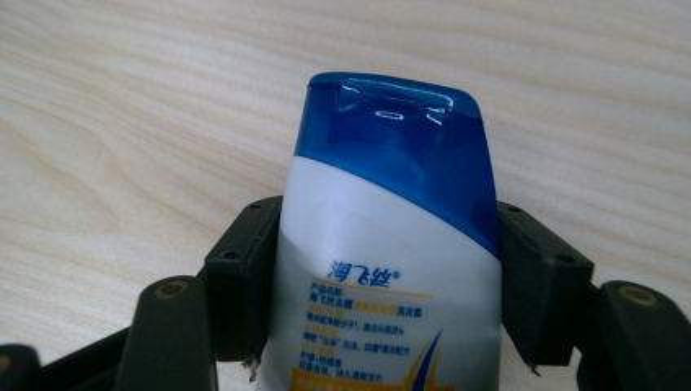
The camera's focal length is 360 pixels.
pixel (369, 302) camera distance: 0.070 m.
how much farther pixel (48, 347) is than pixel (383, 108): 0.045 m.
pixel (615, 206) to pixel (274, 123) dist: 0.125 m.
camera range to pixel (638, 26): 0.132 m.
